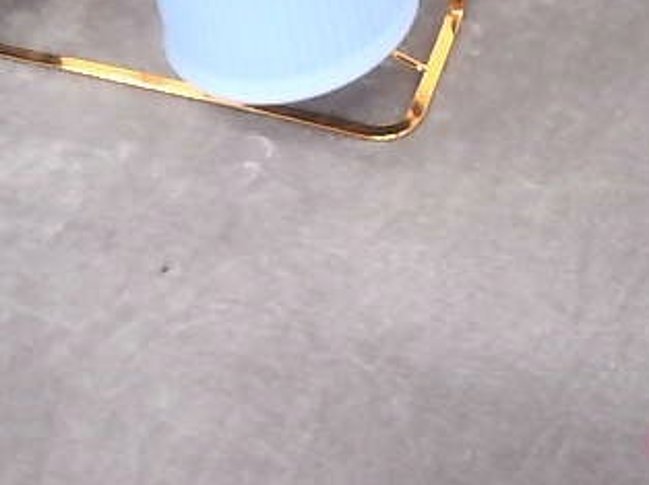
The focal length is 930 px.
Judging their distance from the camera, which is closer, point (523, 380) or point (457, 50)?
point (523, 380)

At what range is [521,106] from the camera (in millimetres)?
328

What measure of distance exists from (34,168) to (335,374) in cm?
13.9

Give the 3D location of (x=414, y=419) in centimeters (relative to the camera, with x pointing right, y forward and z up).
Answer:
(2.6, 26.7, -5.1)

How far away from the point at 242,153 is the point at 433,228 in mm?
73

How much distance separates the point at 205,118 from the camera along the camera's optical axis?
0.340 meters

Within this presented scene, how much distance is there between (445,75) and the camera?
340mm

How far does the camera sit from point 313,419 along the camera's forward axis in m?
0.269

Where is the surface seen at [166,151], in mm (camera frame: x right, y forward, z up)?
(-56, 333, 32)

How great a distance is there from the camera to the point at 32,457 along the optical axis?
27.0 cm

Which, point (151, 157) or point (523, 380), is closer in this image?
point (523, 380)

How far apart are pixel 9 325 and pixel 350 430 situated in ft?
0.386

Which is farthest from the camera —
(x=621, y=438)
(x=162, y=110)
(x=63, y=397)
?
(x=162, y=110)

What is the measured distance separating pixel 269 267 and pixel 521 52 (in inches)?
4.78

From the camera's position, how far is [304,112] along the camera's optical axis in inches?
13.15

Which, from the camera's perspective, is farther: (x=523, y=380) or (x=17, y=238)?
(x=17, y=238)

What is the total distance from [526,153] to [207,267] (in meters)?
0.111

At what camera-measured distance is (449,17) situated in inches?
13.76

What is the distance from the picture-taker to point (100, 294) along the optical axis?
0.988ft

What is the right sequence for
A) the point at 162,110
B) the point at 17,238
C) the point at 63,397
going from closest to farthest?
the point at 63,397 → the point at 17,238 → the point at 162,110

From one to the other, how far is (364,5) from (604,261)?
10.5cm

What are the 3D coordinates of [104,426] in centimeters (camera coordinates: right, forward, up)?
(-6.6, 27.4, -5.5)

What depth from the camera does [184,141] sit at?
0.335 m
